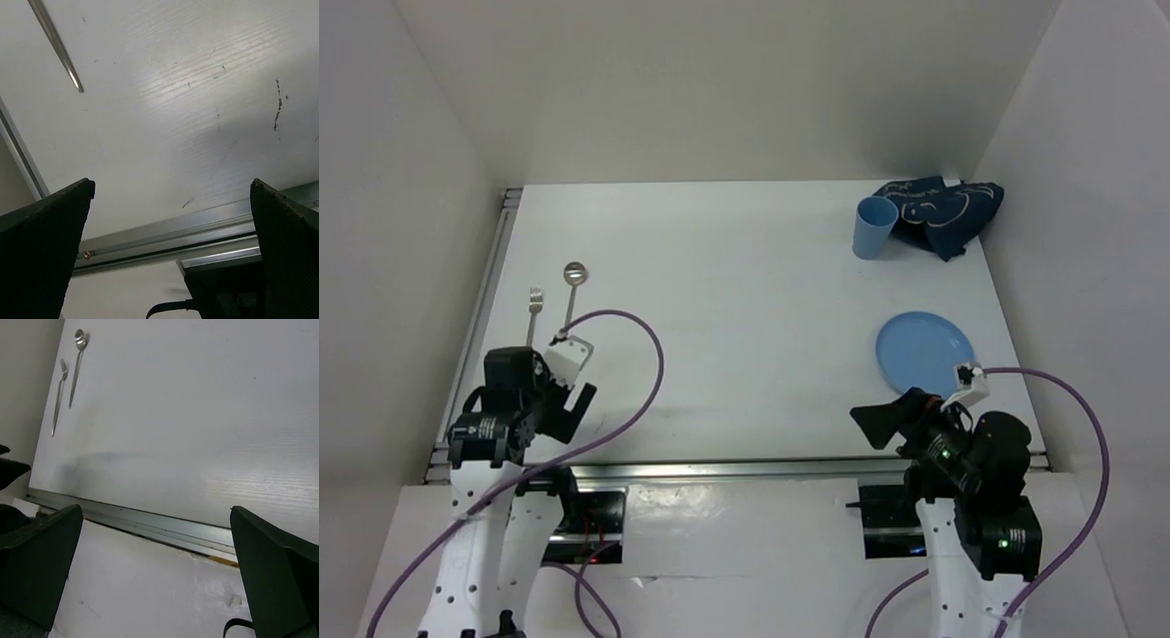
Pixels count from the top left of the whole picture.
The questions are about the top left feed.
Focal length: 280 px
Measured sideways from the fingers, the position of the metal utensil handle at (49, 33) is 0.118 m to the left.
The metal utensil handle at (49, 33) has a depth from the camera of 0.258 m.
